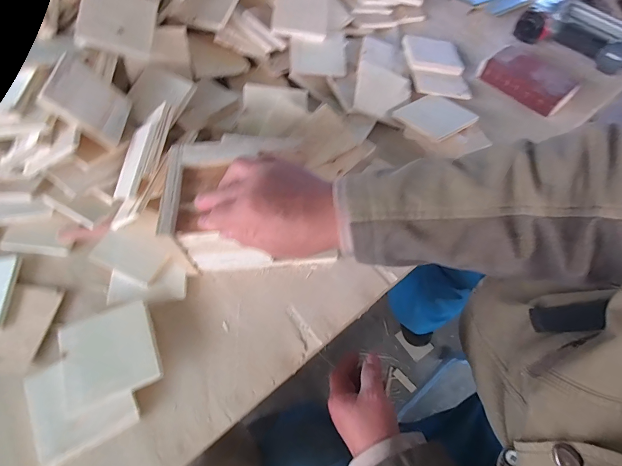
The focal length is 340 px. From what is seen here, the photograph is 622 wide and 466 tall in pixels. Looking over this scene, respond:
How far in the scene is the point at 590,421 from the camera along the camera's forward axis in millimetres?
228

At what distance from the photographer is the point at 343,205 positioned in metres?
0.297

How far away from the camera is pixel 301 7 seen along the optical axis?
0.587 metres

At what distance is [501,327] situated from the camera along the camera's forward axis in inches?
18.03

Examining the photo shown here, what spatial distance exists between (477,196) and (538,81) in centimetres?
44.8

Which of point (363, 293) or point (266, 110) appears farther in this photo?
point (266, 110)

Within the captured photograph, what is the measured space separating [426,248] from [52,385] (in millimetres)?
400

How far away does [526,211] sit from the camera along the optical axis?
0.268 meters

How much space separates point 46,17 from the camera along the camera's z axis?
0.464 metres

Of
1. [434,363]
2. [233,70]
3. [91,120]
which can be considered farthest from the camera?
[434,363]

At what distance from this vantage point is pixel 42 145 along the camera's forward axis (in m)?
0.427

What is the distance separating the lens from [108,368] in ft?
1.189

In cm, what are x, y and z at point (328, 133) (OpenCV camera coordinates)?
(2.6, -14.5, 49.6)

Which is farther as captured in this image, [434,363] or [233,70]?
[434,363]

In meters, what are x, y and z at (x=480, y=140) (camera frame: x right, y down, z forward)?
(0.260, -0.142, 0.526)

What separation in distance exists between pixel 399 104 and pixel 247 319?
413 mm

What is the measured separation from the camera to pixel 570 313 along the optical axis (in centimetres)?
41.1

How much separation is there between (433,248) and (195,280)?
0.295 meters

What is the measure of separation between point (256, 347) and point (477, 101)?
53.4 centimetres

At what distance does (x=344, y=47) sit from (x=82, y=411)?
0.632 m

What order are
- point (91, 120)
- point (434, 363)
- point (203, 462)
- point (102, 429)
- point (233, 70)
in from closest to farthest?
point (102, 429)
point (91, 120)
point (203, 462)
point (233, 70)
point (434, 363)

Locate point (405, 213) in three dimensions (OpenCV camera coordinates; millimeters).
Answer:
(79, -16, 286)

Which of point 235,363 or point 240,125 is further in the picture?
point 240,125
